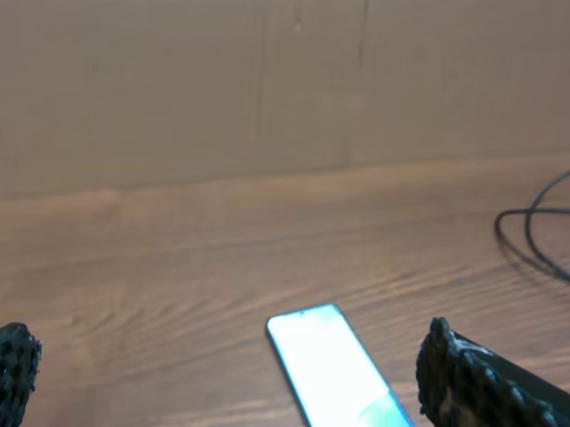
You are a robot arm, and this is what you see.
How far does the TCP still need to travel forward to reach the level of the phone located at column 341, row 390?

0.160 meters.

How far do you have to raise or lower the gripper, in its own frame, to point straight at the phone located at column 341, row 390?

0.212 meters down.

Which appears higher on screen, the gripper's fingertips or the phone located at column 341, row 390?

The gripper's fingertips.

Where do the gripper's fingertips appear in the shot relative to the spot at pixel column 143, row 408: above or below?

Above.

